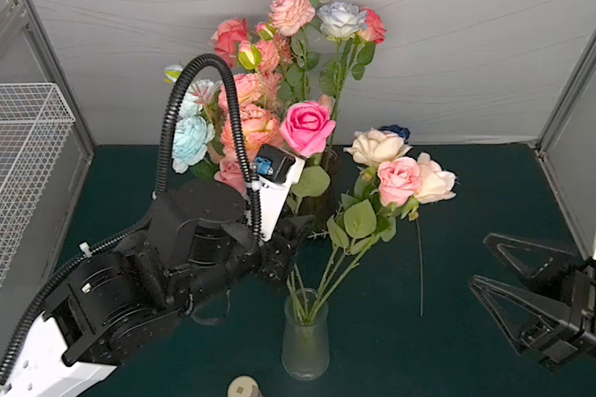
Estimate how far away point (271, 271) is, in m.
0.511
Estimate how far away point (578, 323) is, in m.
0.403
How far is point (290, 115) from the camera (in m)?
0.480
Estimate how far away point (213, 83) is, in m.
0.641
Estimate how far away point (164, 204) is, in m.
0.383
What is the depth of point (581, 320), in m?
0.403
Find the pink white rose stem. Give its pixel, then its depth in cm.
(398, 177), 59.1 cm
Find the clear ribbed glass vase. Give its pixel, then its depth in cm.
(305, 355), 88.0 cm
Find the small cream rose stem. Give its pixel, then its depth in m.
(370, 148), 0.652 m
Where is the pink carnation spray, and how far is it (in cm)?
(274, 50), 80.2 cm
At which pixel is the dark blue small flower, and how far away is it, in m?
(393, 128), 1.229 m
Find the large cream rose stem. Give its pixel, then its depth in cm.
(436, 185), 61.6 cm
